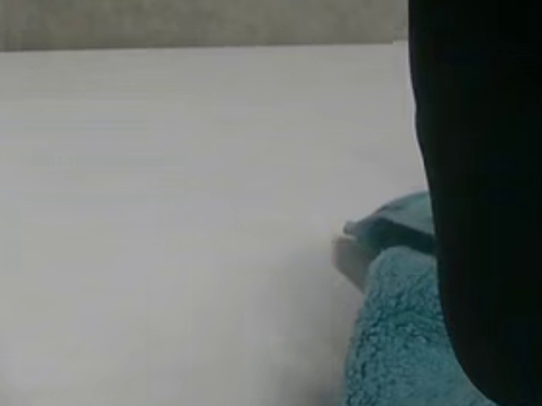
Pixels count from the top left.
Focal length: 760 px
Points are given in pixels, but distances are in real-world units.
From pixel (86, 221) to pixel (355, 285) it is 17.5cm.
Pixel (138, 45) is at a depth of 81.7cm.
In the depth comparison of pixel (388, 161) and pixel (41, 205), the closer one is pixel (41, 205).
The depth of pixel (124, 271) is 44.2cm.
The Euclidean distance from pixel (41, 205) to pixel (331, 312) measures 20.2cm.
The camera sees pixel (86, 221) at a depth of 48.5cm.
